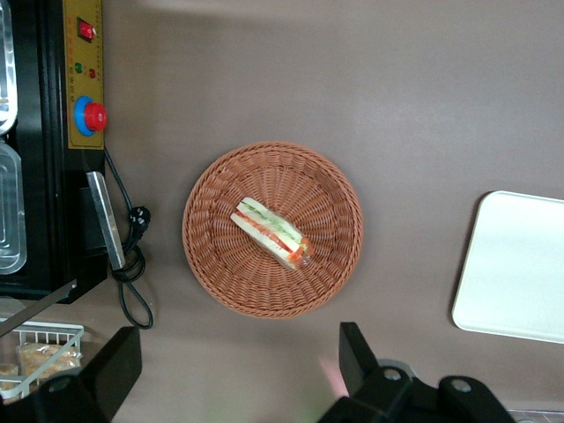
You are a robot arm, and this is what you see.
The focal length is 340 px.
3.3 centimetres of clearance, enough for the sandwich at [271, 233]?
No
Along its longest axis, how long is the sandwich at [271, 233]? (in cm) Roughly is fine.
It's about 15 centimetres long.
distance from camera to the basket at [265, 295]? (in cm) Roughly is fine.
60 centimetres or so.
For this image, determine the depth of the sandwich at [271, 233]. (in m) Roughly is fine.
Roughly 0.54 metres.
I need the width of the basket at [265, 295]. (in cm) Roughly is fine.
That'd be about 29 centimetres.
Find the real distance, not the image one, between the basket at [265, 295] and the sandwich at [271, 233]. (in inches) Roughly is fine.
5 inches or so.
